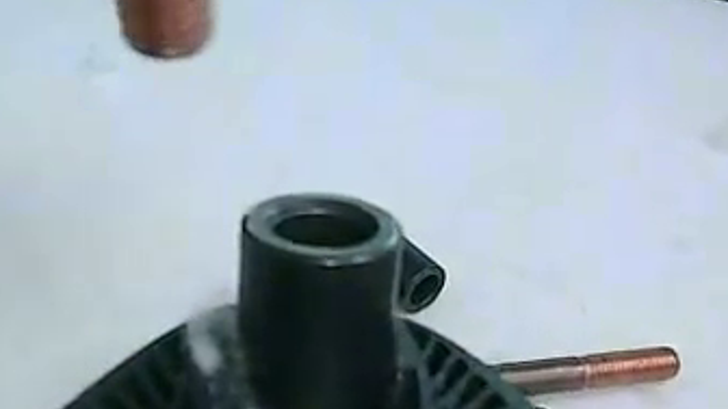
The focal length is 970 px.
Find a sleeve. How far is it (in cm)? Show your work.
Pixel: (321, 312)
Edges: (238, 349), (396, 363)
Size in pixels = √((396 − 238)² + (363 − 349)²) = 159 px
Actual size ≈ 1.9 cm
Depth = focal length × actual size / size in pixels = 970 × 1.9 / 159 = 11.6 cm
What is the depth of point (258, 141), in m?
0.37
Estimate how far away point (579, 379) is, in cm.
26.7
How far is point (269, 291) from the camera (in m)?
0.11
